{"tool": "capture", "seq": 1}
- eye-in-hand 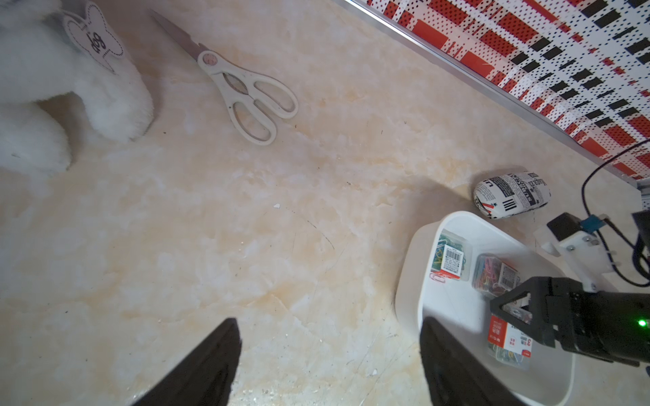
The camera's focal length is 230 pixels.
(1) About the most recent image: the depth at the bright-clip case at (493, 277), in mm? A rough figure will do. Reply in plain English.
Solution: From the lens, the bright-clip case at (493, 277) is about 333 mm away.
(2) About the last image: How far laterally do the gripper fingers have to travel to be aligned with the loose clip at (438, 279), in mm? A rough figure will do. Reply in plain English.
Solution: Relative to the jaws, the side-to-side position of the loose clip at (438, 279) is 155 mm to the right.
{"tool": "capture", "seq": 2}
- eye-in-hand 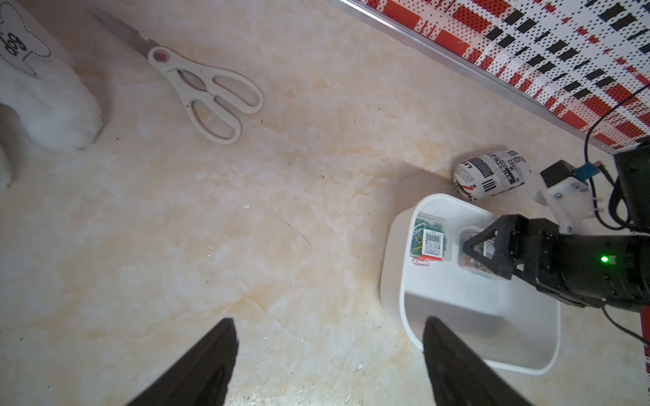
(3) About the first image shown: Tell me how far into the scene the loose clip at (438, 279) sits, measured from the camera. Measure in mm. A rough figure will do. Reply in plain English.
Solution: The estimated depth of the loose clip at (438, 279) from the camera is 322 mm.
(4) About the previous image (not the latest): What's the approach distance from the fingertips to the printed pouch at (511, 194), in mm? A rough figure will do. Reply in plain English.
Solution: Along the gripper's pointing direction, the printed pouch at (511, 194) lies ahead of the fingertips by 253 mm.
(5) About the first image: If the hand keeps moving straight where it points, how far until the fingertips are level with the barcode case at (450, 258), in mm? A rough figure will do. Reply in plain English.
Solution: Moving straight along its axis, the tool tip reaches the level of the barcode case at (450, 258) after 176 mm.
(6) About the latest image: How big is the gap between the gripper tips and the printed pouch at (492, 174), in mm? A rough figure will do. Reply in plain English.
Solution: From the fingertips, the distance to the printed pouch at (492, 174) comes to 363 mm.
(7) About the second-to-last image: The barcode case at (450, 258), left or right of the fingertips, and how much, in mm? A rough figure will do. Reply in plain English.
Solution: The lateral shift required before the jaws line up with the barcode case at (450, 258) is 162 mm to the right.
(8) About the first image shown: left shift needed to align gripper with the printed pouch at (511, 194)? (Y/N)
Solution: N
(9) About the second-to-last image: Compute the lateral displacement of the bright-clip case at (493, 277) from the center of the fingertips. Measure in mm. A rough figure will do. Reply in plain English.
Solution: Centering the tool tip on the bright-clip case at (493, 277) calls for a sideways translation of 240 mm to the right.
